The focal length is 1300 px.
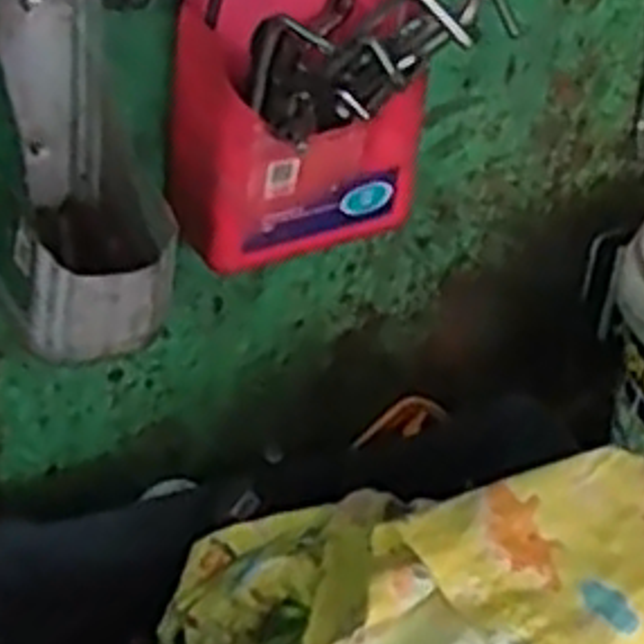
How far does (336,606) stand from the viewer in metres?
0.542

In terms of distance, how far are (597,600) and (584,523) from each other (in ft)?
0.115

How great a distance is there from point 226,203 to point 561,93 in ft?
0.851

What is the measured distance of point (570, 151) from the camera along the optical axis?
769mm

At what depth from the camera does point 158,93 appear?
23.06 inches

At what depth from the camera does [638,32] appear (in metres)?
0.749

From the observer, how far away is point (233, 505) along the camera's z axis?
62.9cm

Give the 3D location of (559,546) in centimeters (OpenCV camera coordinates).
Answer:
(9.7, 9.1, 53.8)

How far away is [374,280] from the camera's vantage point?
739 mm

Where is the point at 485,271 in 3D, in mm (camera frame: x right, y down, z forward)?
(99, -31, 784)

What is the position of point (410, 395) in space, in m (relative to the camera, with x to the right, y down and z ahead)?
(0.055, 0.044, 0.798)

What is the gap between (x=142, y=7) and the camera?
0.553m

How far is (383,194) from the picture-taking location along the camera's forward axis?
621 millimetres

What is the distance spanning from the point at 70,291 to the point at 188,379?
198 millimetres

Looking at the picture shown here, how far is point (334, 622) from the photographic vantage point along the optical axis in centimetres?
53.5
